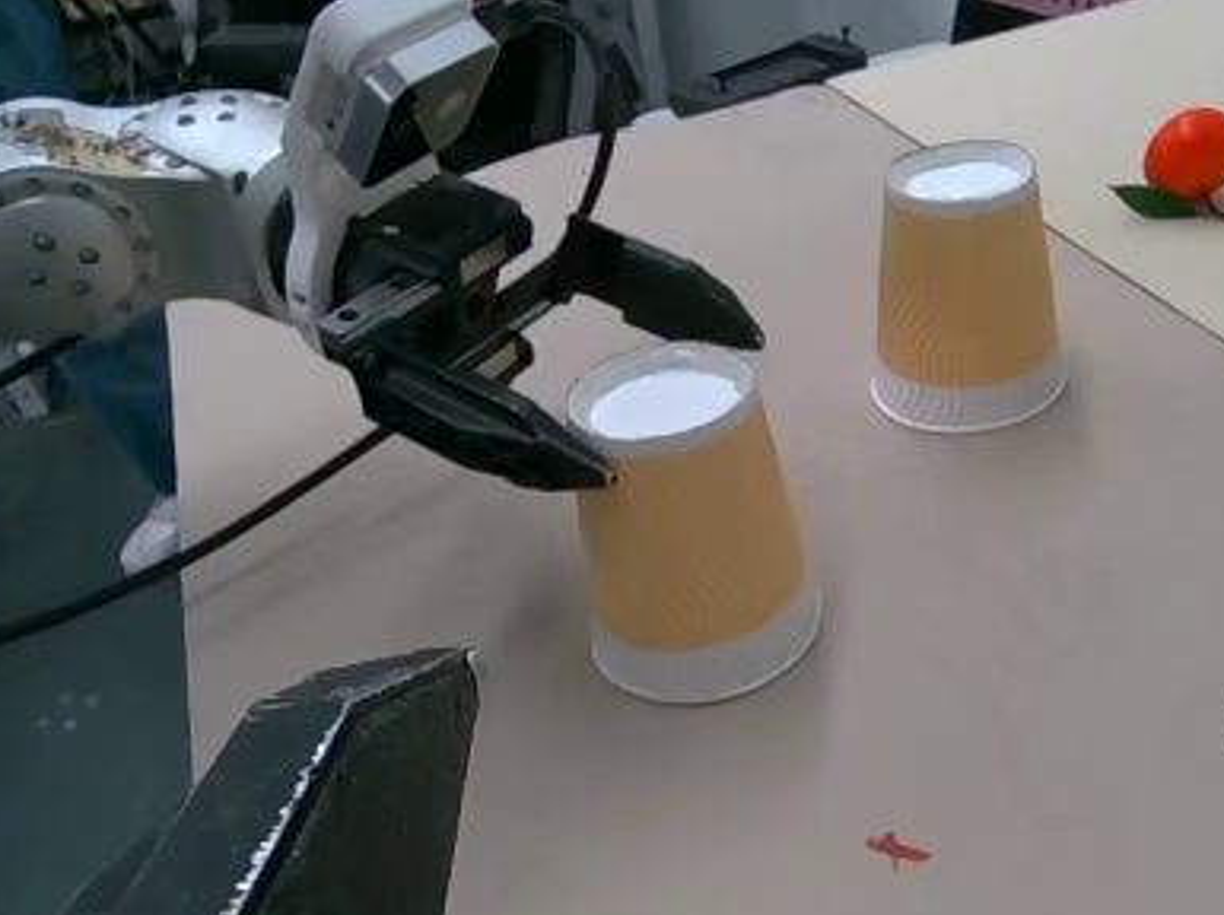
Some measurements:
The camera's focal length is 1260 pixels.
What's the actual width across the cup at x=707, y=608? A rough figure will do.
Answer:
6 centimeters
